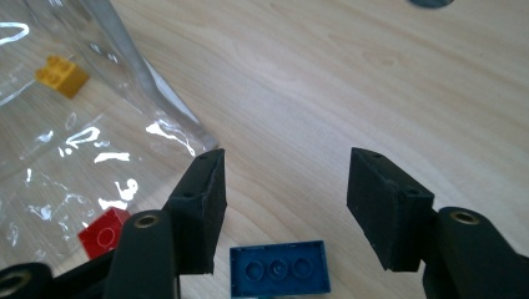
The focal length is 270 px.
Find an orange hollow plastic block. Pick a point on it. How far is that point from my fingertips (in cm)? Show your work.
Where the fingertips would meet: pixel (285, 165), depth ≈ 11.2 cm
Orange hollow plastic block: pixel (61, 75), depth ≈ 25.9 cm
Forward = object depth - fingertip depth = 25.9 - 11.2 = 14.7 cm
Right of the fingertips ≈ -20.4 cm
Down from the fingertips ≈ -7.8 cm
Straight-line distance = sqrt(forward^2 + right^2 + down^2) = sqrt(14.7^2 + (-20.4)^2 + (-7.8)^2) = 26.3 cm
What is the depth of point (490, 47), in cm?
23.4
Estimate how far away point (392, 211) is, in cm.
7.4
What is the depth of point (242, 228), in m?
0.20
